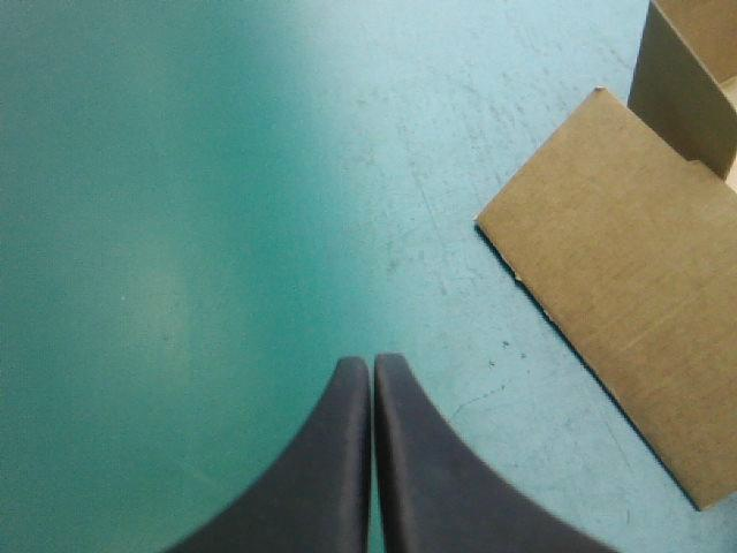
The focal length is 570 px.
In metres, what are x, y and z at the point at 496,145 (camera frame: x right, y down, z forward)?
(0.083, -0.064, 0.355)

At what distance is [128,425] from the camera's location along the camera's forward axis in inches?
11.80

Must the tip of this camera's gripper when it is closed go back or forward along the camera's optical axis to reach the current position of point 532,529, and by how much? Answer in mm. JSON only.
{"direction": "back", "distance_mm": 60}

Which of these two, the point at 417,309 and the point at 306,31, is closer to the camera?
the point at 417,309

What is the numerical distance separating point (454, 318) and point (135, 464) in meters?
0.179

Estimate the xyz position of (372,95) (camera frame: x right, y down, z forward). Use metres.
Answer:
(0.006, -0.105, 0.390)

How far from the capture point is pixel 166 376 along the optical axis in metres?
0.311

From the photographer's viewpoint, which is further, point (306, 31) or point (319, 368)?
point (306, 31)

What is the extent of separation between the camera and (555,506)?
257mm

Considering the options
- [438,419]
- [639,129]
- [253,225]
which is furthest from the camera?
[253,225]

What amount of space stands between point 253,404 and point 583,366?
16.8 centimetres

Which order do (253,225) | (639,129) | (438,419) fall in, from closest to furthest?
1. (438,419)
2. (639,129)
3. (253,225)

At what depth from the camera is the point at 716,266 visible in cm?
24.3

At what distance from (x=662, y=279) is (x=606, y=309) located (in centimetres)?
2.9

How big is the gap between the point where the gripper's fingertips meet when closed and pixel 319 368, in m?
0.186

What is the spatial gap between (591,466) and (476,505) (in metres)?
0.228

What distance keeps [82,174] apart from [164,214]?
2.88 inches

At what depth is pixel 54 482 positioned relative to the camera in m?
0.291

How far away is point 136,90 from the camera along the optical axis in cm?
42.1

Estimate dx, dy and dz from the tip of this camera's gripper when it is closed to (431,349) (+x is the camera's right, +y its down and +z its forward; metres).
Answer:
(0.034, 0.022, 0.178)

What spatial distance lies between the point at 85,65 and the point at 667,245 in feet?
1.371

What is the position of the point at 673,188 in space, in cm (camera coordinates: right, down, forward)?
(13.7, -2.7, 25.6)

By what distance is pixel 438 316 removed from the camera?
0.307 metres

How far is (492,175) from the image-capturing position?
0.346 m

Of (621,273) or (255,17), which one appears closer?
(621,273)

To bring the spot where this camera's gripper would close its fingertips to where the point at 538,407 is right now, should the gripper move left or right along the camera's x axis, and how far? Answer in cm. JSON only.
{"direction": "right", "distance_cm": 8.3}

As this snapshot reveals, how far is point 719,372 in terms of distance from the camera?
0.244 meters
